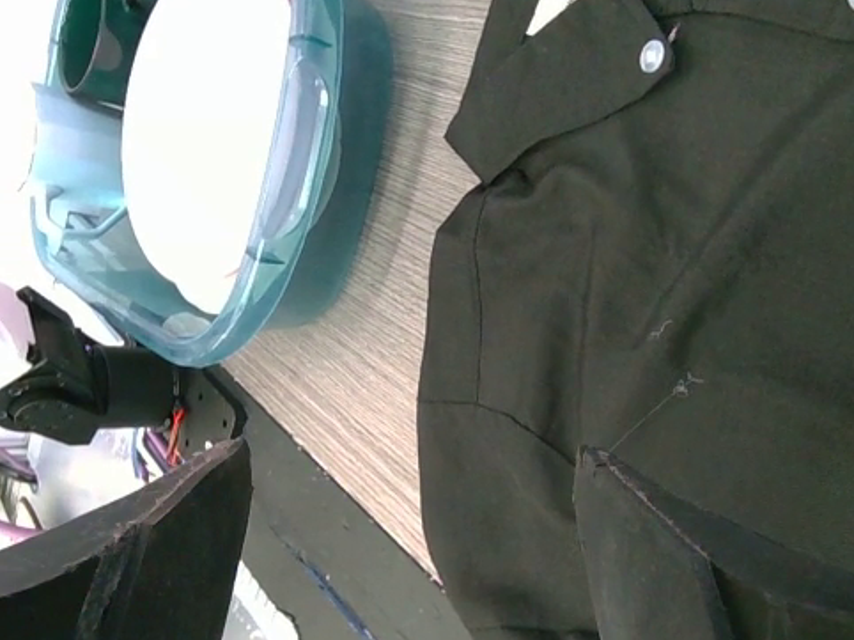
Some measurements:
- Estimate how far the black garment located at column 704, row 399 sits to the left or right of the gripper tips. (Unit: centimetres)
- right 10.8 cm
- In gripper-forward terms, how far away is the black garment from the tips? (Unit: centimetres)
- 7.7 cm
